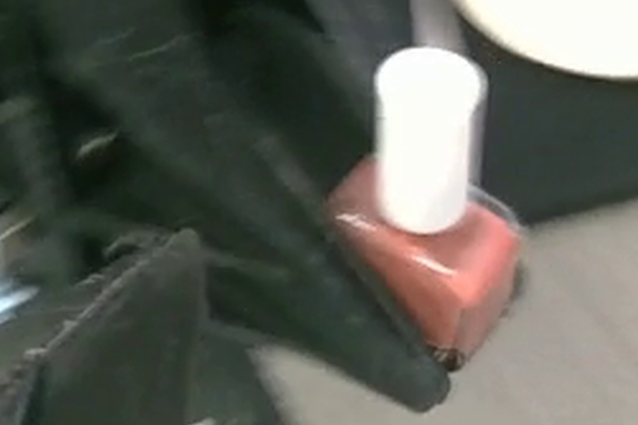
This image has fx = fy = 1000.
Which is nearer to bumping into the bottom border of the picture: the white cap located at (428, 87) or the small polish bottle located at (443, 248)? The small polish bottle.
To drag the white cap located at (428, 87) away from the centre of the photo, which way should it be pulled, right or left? Right.
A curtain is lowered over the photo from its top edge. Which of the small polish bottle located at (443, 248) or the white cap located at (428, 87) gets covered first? The white cap.
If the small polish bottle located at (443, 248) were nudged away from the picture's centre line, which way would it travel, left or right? Right.
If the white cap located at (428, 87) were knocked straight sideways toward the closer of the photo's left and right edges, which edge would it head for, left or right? Right.
